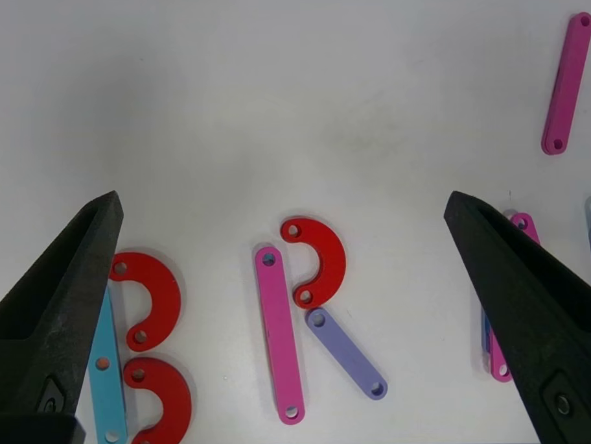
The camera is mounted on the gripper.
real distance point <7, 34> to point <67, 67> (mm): 48
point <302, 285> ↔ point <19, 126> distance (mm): 237
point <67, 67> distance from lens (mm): 289
